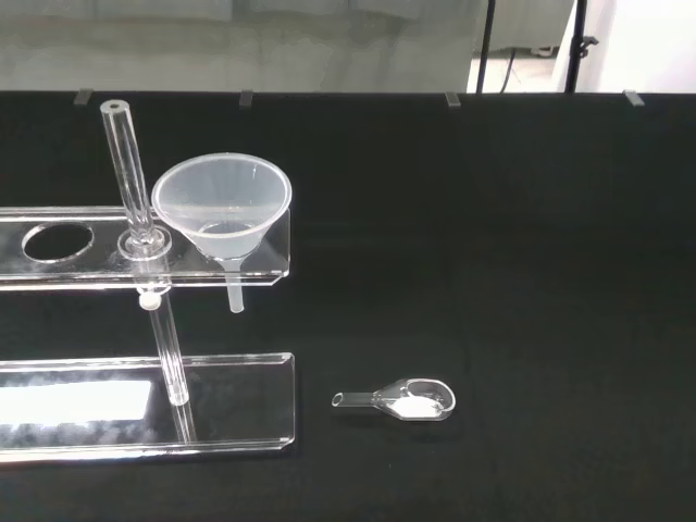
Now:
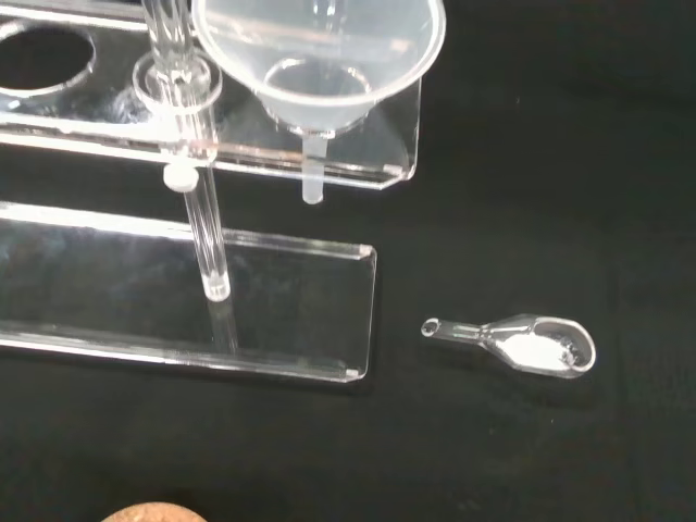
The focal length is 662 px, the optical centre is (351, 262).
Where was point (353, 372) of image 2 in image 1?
[285, 439]
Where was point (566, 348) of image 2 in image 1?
[436, 401]
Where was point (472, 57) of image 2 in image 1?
[352, 219]
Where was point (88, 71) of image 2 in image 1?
[89, 245]
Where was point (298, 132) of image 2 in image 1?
[220, 260]
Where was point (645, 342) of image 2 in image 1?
[494, 390]
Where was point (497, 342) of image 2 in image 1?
[387, 403]
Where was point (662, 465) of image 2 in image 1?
[514, 471]
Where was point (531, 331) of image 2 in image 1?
[407, 390]
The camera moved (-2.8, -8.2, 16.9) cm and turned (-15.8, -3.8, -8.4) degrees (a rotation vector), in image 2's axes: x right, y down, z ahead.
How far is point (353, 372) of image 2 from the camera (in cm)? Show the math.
In image 1: (285, 439)
Lens distortion: small
With the camera's turn undone = (285, 439) rotated by (15.8, 3.8, 8.4) degrees = (320, 245)
Parallax in y = 245 − 372 = -127 px
Pixels from centre = 245 − 262 = -17 px
Depth = (focal length × move down − pixels from centre × move ahead) / parallax = (662 × (-8.2) − (-17) × 16.9) / (-127) = (-5428.4 − (-287.3)) / (-127) = -5141.1 / (-127) = 40.5 cm
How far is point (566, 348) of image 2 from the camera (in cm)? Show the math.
In image 1: (436, 401)
Lens distortion: small
With the camera's turn undone = (436, 401) rotated by (15.8, 3.8, 8.4) degrees = (471, 231)
Parallax in y = 231 − 348 = -117 px
Pixels from centre = 231 − 262 = -31 px
Depth = (focal length × move down − pixels from centre × move ahead) / parallax = (662 × (-8.2) − (-31) × 16.9) / (-117) = (-5428.4 − (-523.9)) / (-117) = -4904.5 / (-117) = 41.9 cm
